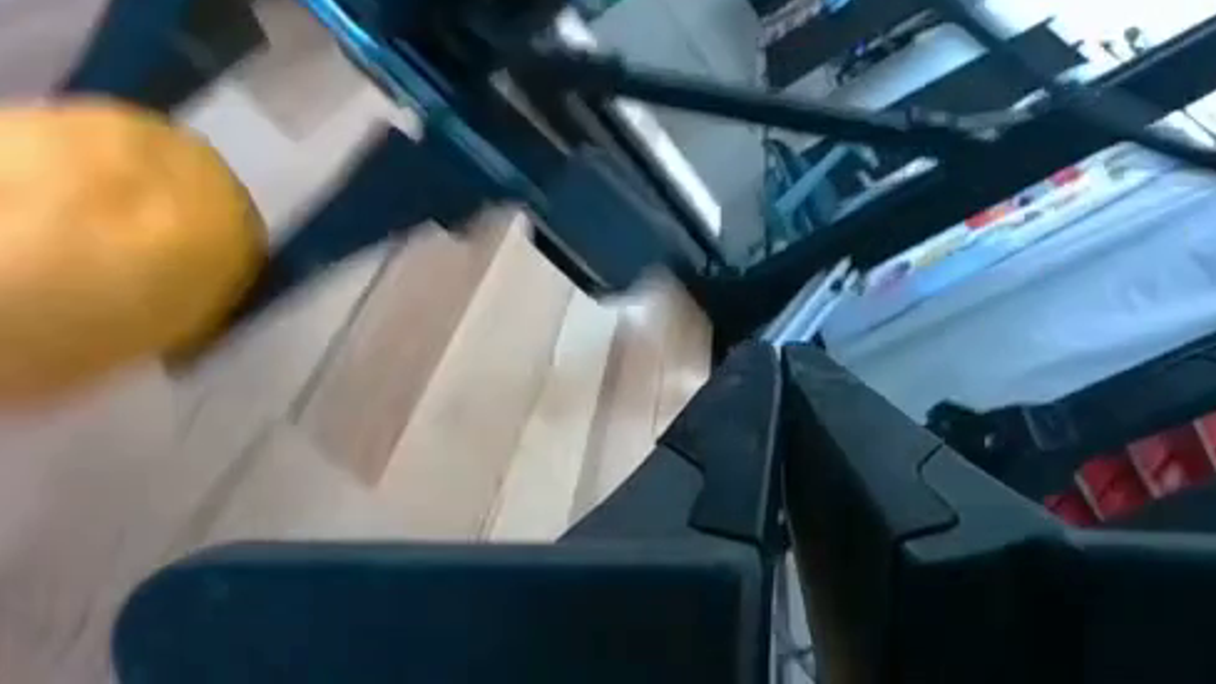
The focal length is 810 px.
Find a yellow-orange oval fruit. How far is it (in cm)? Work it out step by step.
Location: (90, 244)
Endpoints: (88, 100), (88, 381)
Apparent span = 381 - 100 = 281 px
Real span ~ 5.4 cm
Distance = focal length * real span / apparent span = 810 * 5.4 / 281 = 15.6 cm
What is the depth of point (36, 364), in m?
0.142
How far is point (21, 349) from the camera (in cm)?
13.9
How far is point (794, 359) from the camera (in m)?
0.097
